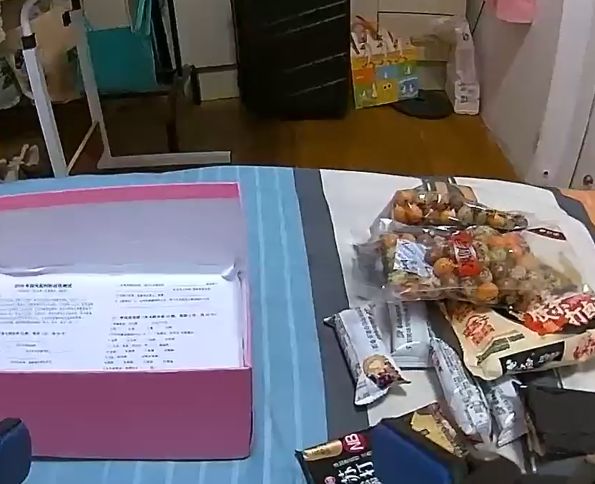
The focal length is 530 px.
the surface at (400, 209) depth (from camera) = 0.51 meters
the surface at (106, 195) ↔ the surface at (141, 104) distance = 1.49 meters
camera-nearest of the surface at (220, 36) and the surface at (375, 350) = The surface at (375, 350)
